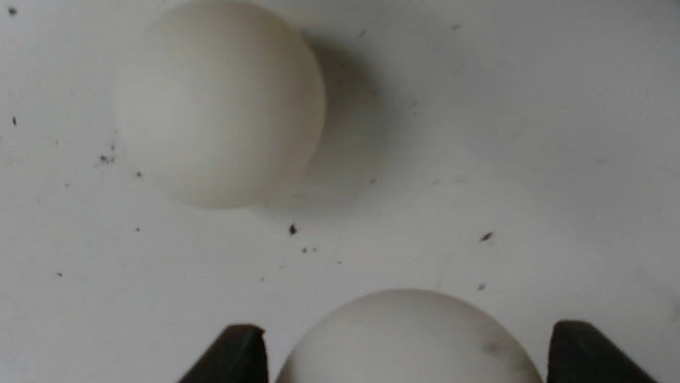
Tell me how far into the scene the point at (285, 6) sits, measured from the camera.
0.174 m
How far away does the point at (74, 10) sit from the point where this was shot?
0.174 m
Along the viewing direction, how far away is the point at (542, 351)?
0.189 m
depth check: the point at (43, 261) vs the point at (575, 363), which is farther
the point at (43, 261)
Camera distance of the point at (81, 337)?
0.187 m
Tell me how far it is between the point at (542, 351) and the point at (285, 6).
0.099 m
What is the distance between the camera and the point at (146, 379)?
0.189 m
